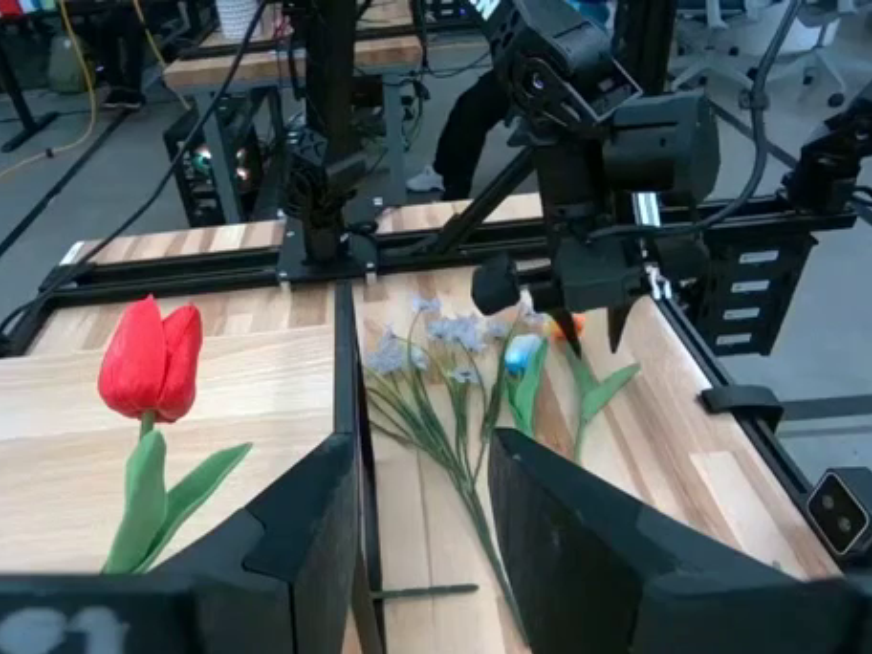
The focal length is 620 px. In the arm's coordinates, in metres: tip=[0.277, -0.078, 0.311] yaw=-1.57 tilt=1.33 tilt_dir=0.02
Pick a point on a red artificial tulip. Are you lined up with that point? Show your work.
Red artificial tulip: at (152, 360)
Spot straight below the gripper: below the image
Error right in the image ≈ -0.090 m
Error up in the image ≈ 0.096 m
Image right, in the arm's axes = (cos(yaw), sin(yaw)) = (cos(-1.57), sin(-1.57)) = (0.001, -1.000)
Image up, in the arm's axes = (-sin(yaw), cos(yaw)) = (1.000, 0.001)
Move = error right × image right + error up × image up = -0.090 × (0.001, -1.000) + 0.096 × (1.000, 0.001) = (0.096, 0.090) m
New position = tip + move = (0.277, -0.078) + (0.096, 0.090) = (0.373, 0.012) m
Length of the move = √(0.096² + 0.090²) = 0.132 m
Lined up (within 0.02 m)? 0.132 ≥ 0.02, so no
